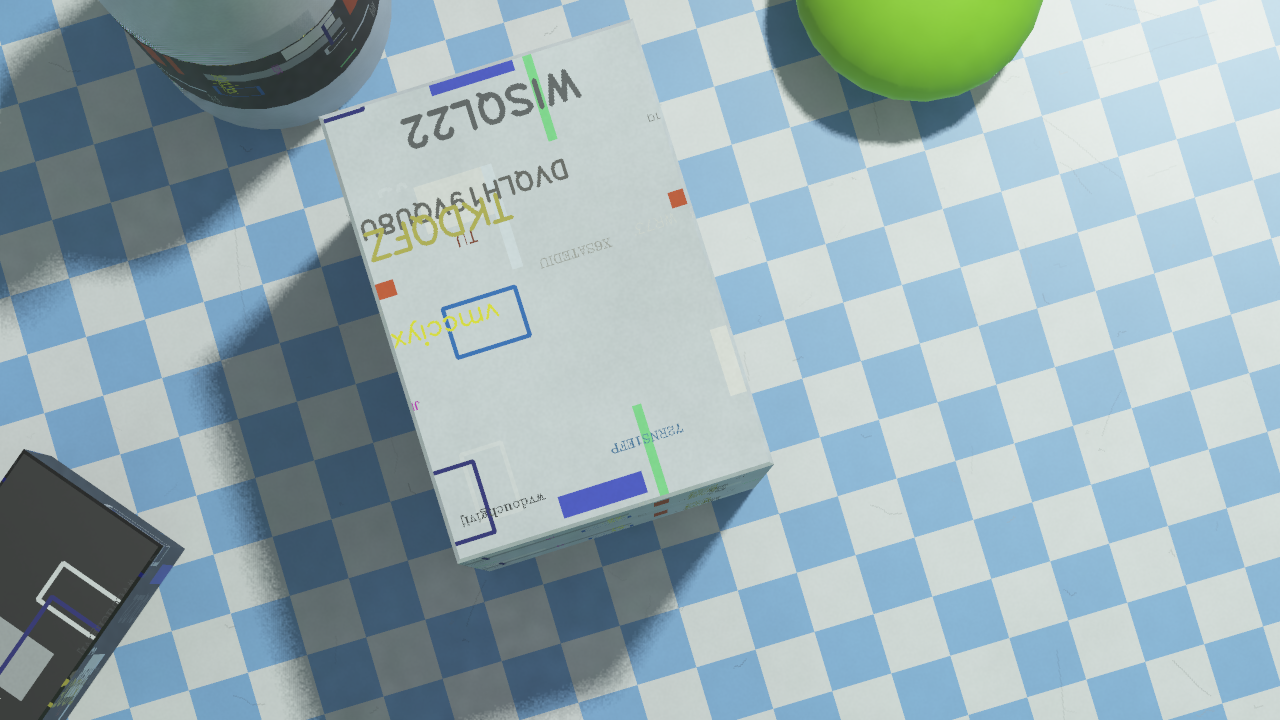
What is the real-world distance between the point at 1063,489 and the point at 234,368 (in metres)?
0.205

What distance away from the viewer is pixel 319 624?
3.165ft

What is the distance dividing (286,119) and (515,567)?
0.402ft

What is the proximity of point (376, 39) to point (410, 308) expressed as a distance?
15.8 centimetres

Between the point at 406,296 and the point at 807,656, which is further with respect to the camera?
the point at 807,656

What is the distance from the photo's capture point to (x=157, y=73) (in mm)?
973

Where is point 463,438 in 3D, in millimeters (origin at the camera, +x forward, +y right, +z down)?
(807, -36, 16)

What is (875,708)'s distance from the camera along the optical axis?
96.3 centimetres

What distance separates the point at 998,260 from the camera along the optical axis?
970 mm

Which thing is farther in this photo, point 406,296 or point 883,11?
point 883,11

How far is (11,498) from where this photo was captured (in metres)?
0.922

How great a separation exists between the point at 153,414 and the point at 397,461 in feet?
0.200

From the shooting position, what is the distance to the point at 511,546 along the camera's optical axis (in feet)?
2.645

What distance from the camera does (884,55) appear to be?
92.7 centimetres

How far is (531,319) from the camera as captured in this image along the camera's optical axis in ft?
2.653

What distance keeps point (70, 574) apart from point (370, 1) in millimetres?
151

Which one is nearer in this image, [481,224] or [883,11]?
[481,224]

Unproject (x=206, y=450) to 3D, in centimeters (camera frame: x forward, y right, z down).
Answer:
(96.7, -10.6, 2.2)

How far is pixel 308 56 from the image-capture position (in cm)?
88.3

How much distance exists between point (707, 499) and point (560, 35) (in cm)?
12.6

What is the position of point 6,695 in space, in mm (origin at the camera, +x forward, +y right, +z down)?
(919, -147, 78)
